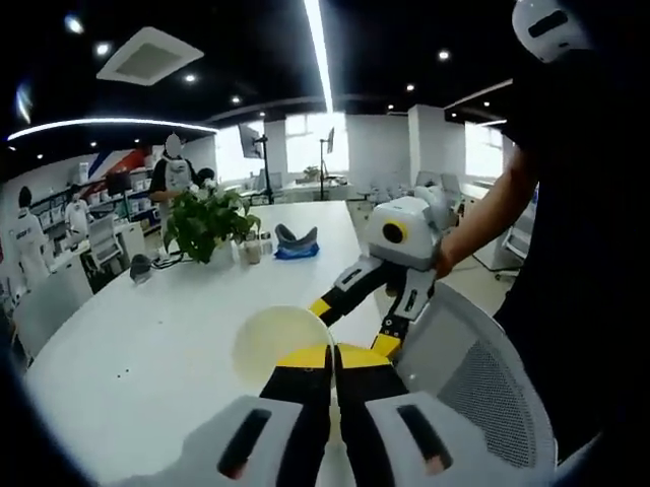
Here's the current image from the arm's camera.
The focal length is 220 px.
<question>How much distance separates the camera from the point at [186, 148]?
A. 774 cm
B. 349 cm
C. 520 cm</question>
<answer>C</answer>
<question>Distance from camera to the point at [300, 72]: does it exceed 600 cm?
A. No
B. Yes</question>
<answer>A</answer>
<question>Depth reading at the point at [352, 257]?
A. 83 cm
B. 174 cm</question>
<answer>A</answer>
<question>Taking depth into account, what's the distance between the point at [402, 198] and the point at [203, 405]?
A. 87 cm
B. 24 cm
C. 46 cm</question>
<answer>C</answer>
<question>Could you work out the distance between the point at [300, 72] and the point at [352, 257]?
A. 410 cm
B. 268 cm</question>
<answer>A</answer>
